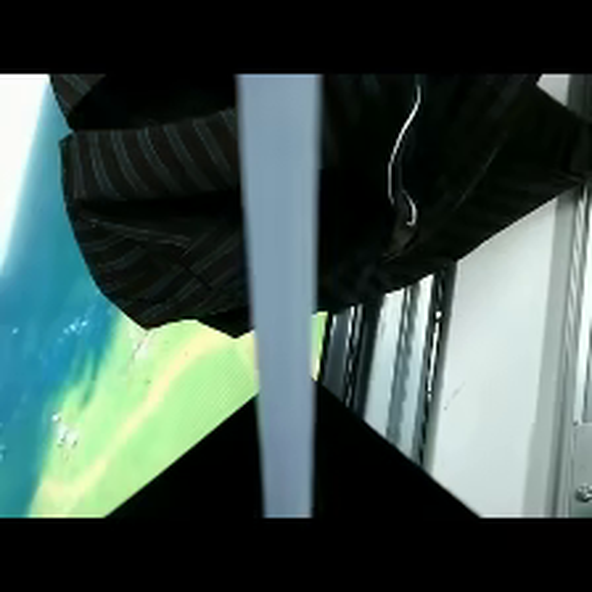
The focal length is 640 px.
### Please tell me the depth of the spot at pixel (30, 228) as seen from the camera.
35.6 cm

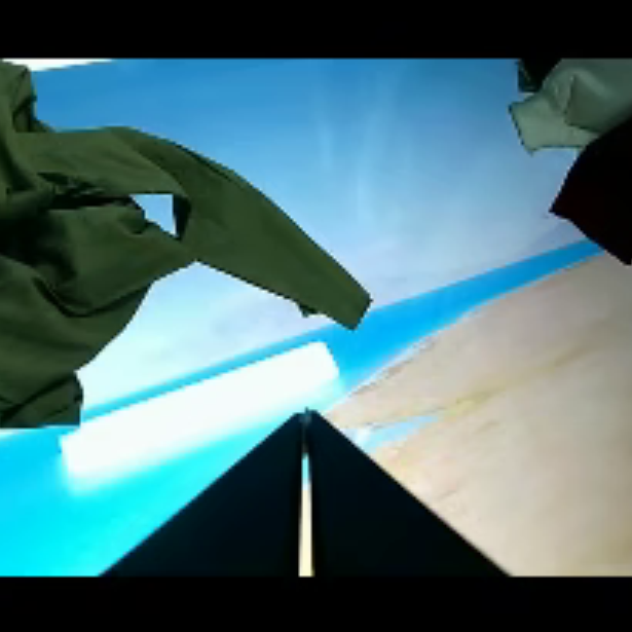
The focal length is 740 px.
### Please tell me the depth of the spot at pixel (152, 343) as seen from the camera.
65.5 cm

